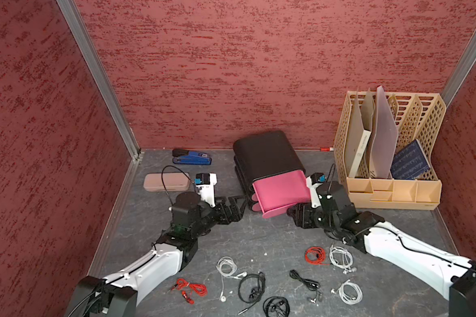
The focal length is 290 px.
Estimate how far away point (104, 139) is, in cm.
104.1
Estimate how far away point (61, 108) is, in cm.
82.0
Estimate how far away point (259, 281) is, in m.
0.886
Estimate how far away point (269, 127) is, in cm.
117.4
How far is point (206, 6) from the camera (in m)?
0.829
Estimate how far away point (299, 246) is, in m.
0.961
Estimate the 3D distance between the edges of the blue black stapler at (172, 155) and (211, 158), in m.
0.156
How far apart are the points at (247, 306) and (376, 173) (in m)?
0.708
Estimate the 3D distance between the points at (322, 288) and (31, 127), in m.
0.884
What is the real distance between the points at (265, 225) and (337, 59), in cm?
60.0
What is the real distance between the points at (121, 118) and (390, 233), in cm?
101.5
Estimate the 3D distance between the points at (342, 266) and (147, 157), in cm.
87.0
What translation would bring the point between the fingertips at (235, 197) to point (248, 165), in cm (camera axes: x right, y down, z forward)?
3.1, -9.9, 10.7
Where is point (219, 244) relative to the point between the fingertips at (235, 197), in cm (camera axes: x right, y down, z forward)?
-6.3, 16.2, 10.2
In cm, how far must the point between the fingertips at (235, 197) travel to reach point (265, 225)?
20.2
